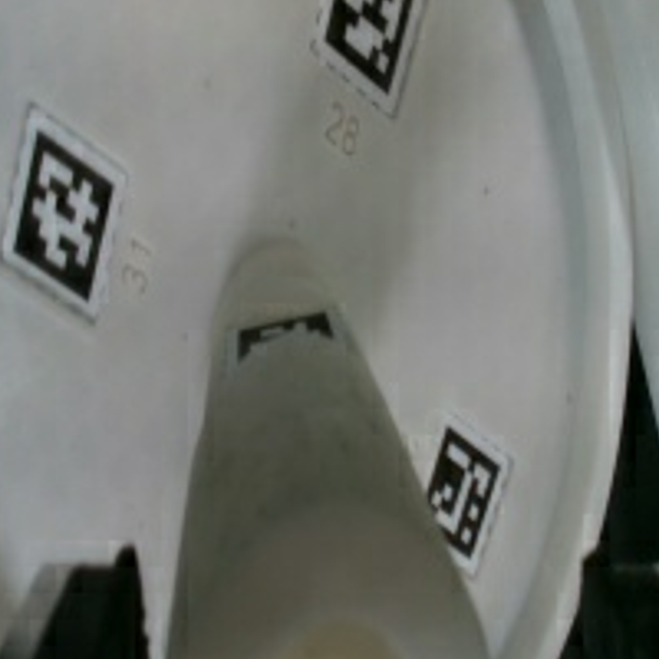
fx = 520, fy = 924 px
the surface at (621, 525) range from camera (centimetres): 18
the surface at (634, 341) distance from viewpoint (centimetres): 17
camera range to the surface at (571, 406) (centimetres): 17
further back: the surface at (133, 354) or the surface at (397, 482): surface at (133, 354)
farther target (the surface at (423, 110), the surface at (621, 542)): surface at (621, 542)
